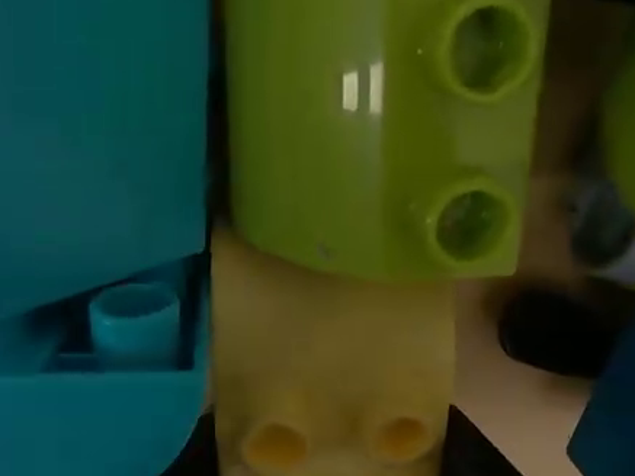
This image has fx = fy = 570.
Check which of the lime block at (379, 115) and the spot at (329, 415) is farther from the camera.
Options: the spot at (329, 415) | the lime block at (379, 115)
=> the spot at (329, 415)
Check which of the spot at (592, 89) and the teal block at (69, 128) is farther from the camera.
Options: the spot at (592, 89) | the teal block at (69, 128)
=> the spot at (592, 89)
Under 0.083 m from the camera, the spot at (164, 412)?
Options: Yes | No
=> Yes
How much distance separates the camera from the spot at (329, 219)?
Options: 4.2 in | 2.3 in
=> 2.3 in
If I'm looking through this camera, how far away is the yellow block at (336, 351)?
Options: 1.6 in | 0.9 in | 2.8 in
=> 2.8 in
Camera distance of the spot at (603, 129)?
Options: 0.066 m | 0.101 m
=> 0.066 m
